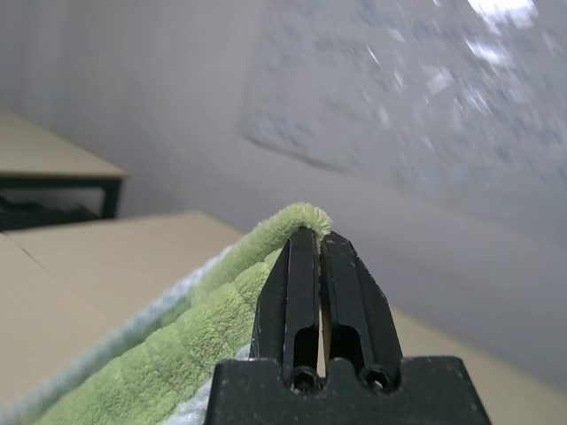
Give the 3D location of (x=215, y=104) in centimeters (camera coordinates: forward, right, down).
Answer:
(142.9, -26.3, -44.4)

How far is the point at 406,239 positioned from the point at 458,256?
160 millimetres

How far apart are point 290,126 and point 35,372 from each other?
3.480ft

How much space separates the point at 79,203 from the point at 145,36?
894mm

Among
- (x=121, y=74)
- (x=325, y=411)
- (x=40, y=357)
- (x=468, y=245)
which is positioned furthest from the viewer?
(x=121, y=74)

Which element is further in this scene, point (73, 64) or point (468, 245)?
point (73, 64)

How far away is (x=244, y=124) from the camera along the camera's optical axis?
1.377 m

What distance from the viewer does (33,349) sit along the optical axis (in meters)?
0.453

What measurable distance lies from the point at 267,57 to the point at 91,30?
1.040 metres

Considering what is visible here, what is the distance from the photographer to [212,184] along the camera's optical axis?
1.482m

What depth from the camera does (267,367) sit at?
0.065 meters

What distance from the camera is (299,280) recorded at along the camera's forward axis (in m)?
0.094

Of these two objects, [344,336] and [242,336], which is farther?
[242,336]

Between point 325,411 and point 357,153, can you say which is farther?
point 357,153

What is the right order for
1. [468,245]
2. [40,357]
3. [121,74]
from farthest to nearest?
1. [121,74]
2. [468,245]
3. [40,357]

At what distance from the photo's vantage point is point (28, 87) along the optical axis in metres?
1.878

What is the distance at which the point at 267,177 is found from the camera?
4.435ft

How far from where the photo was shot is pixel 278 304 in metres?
0.088

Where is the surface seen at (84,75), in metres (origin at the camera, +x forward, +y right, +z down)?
(1.775, -1.004, -0.707)

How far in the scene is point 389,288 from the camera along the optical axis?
1.179 m

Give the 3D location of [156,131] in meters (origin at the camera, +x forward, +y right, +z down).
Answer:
(1.597, -0.567, -0.375)

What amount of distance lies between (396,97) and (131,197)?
1.297m

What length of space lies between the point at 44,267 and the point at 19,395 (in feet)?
0.972
